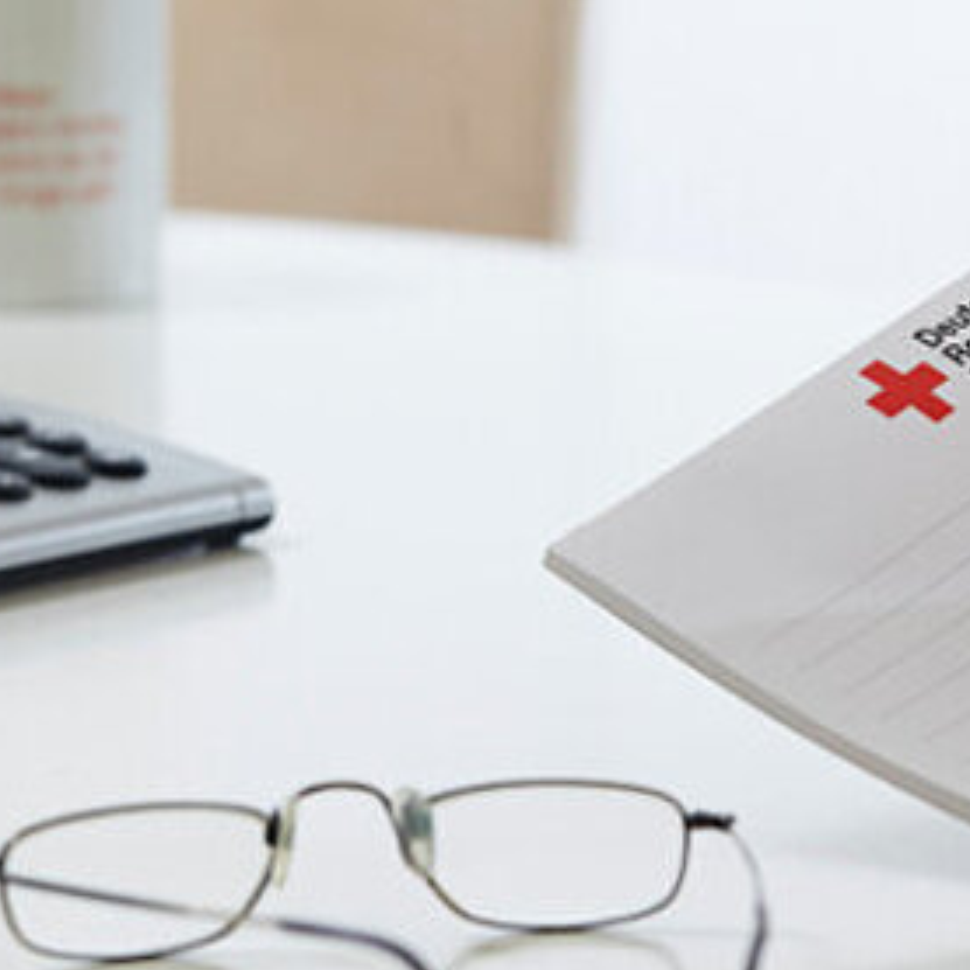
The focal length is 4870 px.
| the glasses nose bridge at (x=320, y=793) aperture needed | 0.025 metres |
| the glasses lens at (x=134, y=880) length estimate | 0.045 metres |
